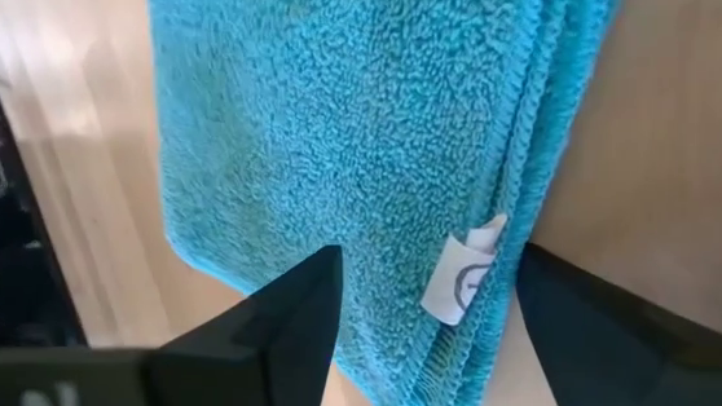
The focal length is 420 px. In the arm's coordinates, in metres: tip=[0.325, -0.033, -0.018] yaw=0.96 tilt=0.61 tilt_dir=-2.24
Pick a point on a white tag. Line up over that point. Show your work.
White tag: at (463, 278)
Spot straight below the gripper: (426, 278)
Offset right in the image ≈ 0.014 m
Offset up in the image ≈ 0.008 m
Image right, in the arm's axes = (cos(yaw), sin(yaw)) = (cos(0.96), sin(0.96)) = (0.574, 0.819)
Image up, in the arm's axes = (-sin(yaw), cos(yaw)) = (-0.819, 0.574)
Move = offset right × image right + offset up × image up = 0.014 × (0.574, 0.819) + 0.008 × (-0.819, 0.574) = (0.001, 0.016) m
Goal = tip + move = (0.325, -0.033) + (0.001, 0.016) = (0.326, -0.017) m
Length of the move = √(0.001² + 0.016²) = 0.016 m
Lined up to begin with (within 0.02 m)? 0.016 < 0.02, so yes
